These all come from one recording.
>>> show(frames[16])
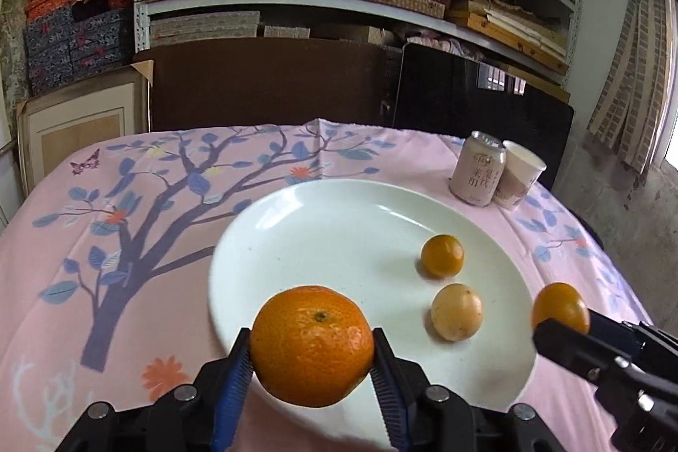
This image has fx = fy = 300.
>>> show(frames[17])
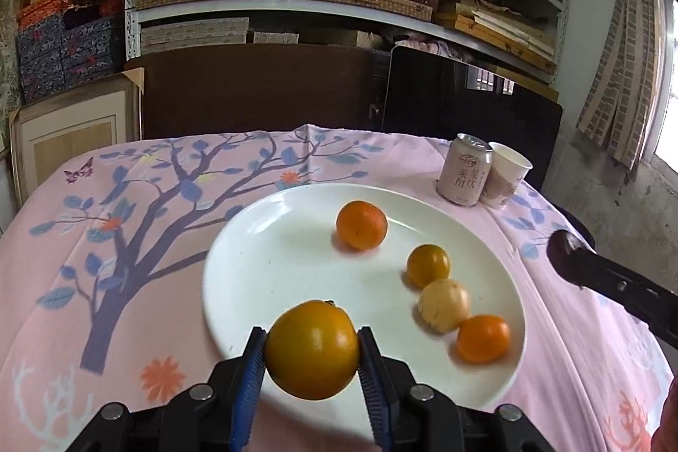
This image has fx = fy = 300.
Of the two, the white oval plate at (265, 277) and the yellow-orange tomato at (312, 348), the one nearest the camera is the yellow-orange tomato.
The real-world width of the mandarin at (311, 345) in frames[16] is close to 43 mm.
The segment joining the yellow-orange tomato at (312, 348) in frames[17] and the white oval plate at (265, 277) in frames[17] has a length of 147 mm.
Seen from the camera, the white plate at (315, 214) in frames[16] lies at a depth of 282 mm.
